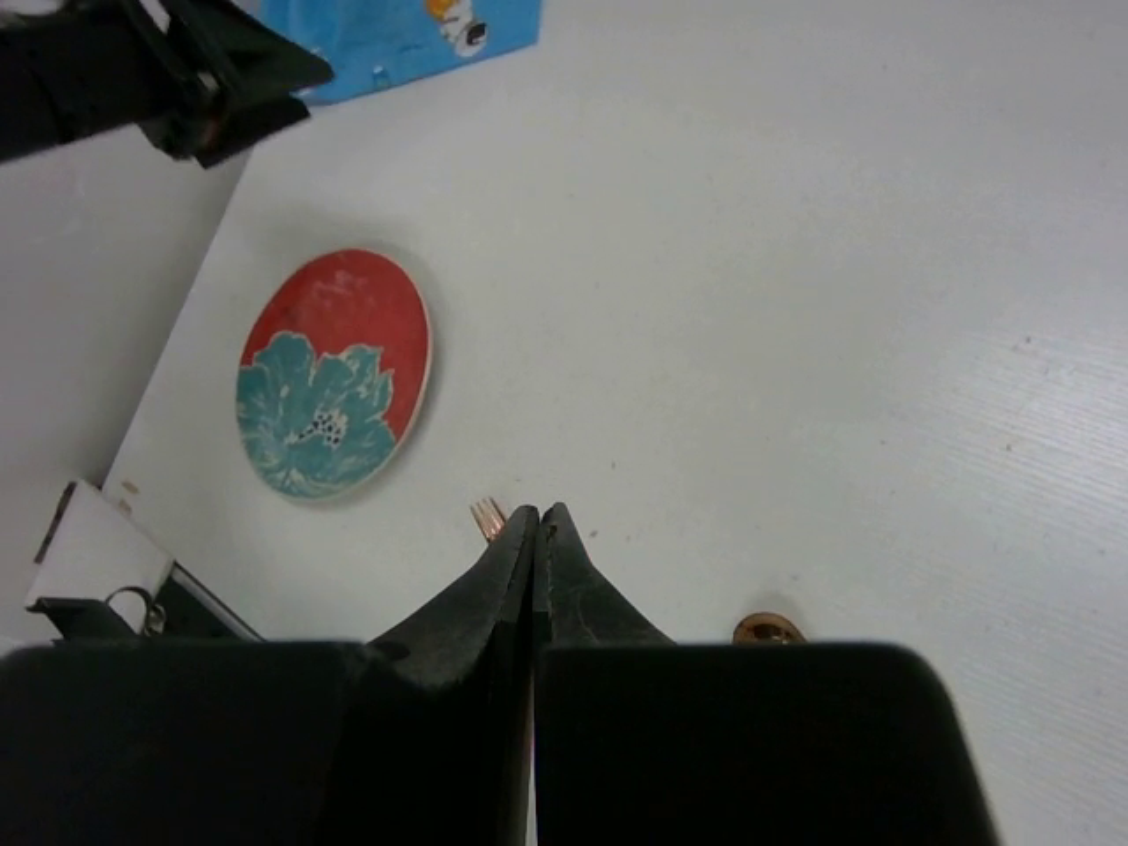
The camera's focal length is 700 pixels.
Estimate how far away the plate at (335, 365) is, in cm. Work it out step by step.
Actual size ≈ 20.7 cm
Edges: (292, 496), (373, 253)
Size in pixels = √((373 - 292)² + (496 - 253)²) = 256 px
Distance = focal length · actual size / size in pixels = 700 · 20.7 / 256 = 56.6 cm
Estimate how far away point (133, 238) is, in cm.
68.1
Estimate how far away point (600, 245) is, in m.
0.495
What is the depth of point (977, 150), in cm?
39.2
